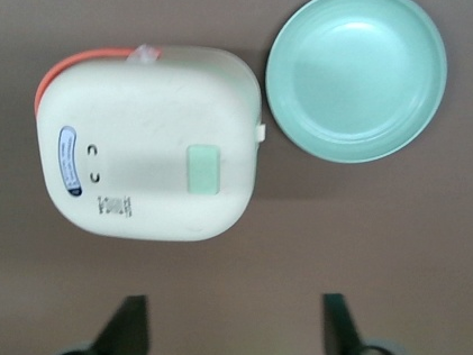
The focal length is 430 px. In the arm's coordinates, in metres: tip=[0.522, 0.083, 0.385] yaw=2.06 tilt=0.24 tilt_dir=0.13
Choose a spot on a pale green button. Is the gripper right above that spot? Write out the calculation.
Pale green button: pixel (205, 156)
Where the gripper would land: (284, 86)
Error right in the picture ≈ -0.058 m
Error up in the picture ≈ -0.022 m
Picture right, in the arm's axes = (cos(yaw), sin(yaw)) = (cos(2.06), sin(2.06)) = (-0.470, 0.883)
Picture up, in the arm's axes = (-sin(yaw), cos(yaw)) = (-0.883, -0.470)
Move = error right × picture right + error up × picture up = -0.058 × (-0.470, 0.883) + (-0.022) × (-0.883, -0.470) = (0.047, -0.041) m
New position = tip + move = (0.522, 0.083) + (0.047, -0.041) = (0.569, 0.042) m
Distance to move = √(0.047² + (-0.041)²) = 0.062 m
Lined up (within 0.02 m)? 0.062 ≥ 0.02, so no
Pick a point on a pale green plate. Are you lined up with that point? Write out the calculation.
Pale green plate: pixel (356, 72)
Where the gripper would land: (284, 86)
Error right in the picture ≈ 0.084 m
Error up in the picture ≈ 0.014 m
Picture right, in the arm's axes = (cos(yaw), sin(yaw)) = (cos(2.06), sin(2.06)) = (-0.470, 0.883)
Picture up, in the arm's axes = (-sin(yaw), cos(yaw)) = (-0.883, -0.470)
Move = error right × picture right + error up × picture up = 0.084 × (-0.470, 0.883) + 0.014 × (-0.883, -0.470) = (-0.052, 0.068) m
New position = tip + move = (0.522, 0.083) + (-0.052, 0.068) = (0.470, 0.151) m
Distance to move = √((-0.052)² + 0.068²) = 0.086 m
Lined up (within 0.02 m)? 0.086 ≥ 0.02, so no
